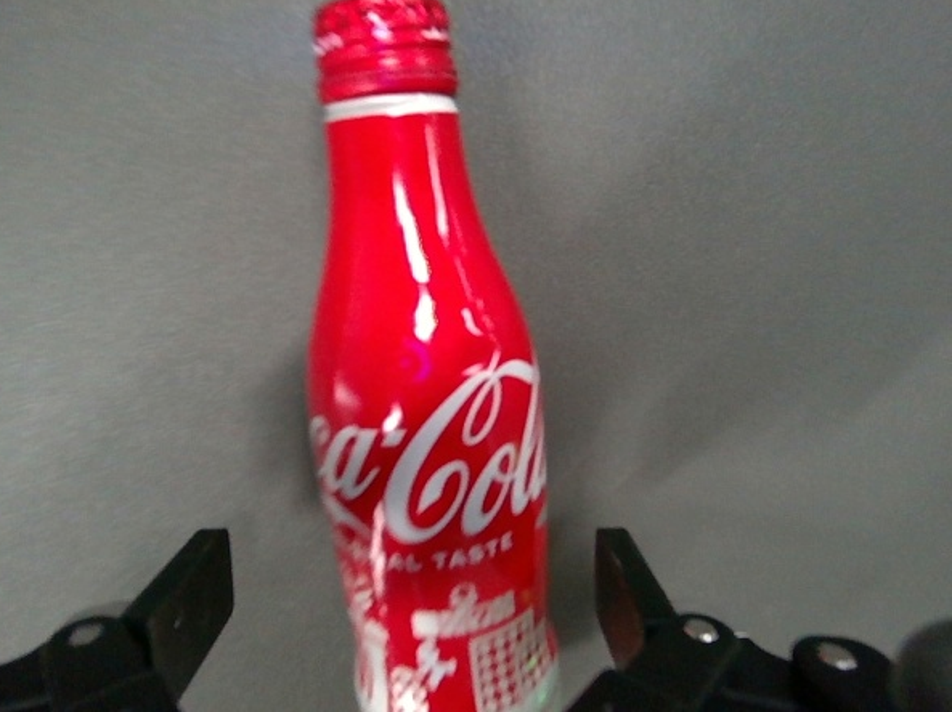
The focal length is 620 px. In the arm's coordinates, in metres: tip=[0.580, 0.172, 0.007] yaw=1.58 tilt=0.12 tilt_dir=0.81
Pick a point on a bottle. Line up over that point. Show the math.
Bottle: pixel (423, 393)
Going straight down, the gripper lands at: (406, 540)
Error right in the picture ~ 0.003 m
Error up in the picture ~ 0.050 m
Picture right, in the arm's axes = (cos(yaw), sin(yaw)) = (cos(1.58), sin(1.58)) = (-0.009, 1.000)
Picture up, in the arm's axes = (-sin(yaw), cos(yaw)) = (-1.000, -0.009)
Move = error right * picture right + error up * picture up = 0.003 * (-0.009, 1.000) + 0.050 * (-1.000, -0.009) = (-0.050, 0.003) m
New position = tip + move = (0.580, 0.172) + (-0.050, 0.003) = (0.530, 0.175) m
Length of the move = sqrt((-0.050)**2 + 0.003**2) = 0.050 m
Already lined up (within 0.02 m)? 0.050 >= 0.02, so no
